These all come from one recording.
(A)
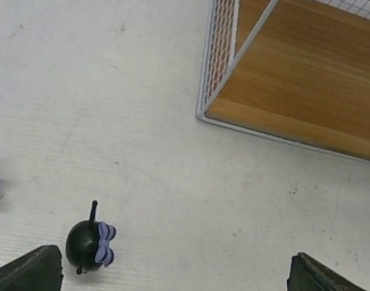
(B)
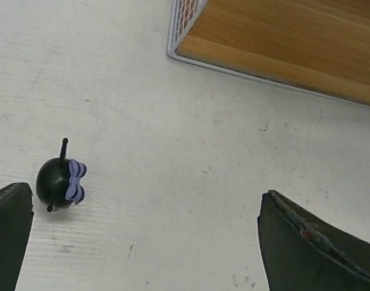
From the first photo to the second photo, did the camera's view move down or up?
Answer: Down
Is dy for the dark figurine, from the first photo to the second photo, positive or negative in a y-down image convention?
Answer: Negative
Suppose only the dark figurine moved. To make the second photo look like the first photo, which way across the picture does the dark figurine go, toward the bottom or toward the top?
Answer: Toward the bottom
